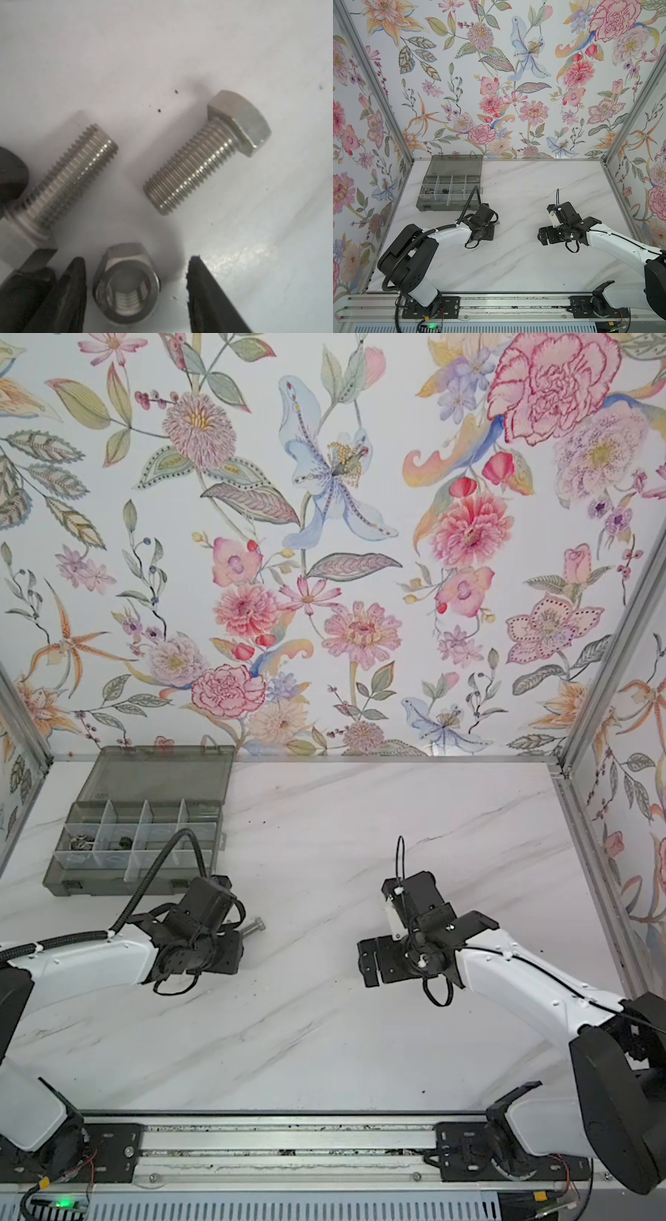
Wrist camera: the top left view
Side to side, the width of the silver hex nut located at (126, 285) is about 2.5 centimetres.
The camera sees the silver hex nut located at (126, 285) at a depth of 9.5 centimetres.
